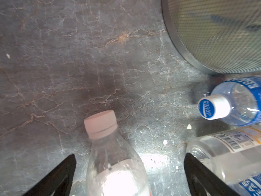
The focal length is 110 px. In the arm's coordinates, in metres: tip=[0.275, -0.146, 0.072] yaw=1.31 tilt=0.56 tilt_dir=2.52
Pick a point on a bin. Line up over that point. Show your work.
Bin: at (228, 33)
Where the gripper would land: (119, 138)
Offset right in the image: about 0.104 m
Offset up in the image: about 0.113 m
Image right, in the arm's axes = (cos(yaw), sin(yaw)) = (cos(1.31), sin(1.31)) = (0.258, 0.966)
Image up, in the arm's axes = (-sin(yaw), cos(yaw)) = (-0.966, 0.258)
Move = offset right * image right + offset up * image up = 0.104 * (0.258, 0.966) + 0.113 * (-0.966, 0.258) = (-0.082, 0.130) m
Goal = tip + move = (0.275, -0.146) + (-0.082, 0.130) = (0.193, -0.016) m
Length of the move = sqrt((-0.082)^2 + 0.130^2) = 0.154 m
Lined up before the move (within 0.02 m)? 0.154 >= 0.02, so no
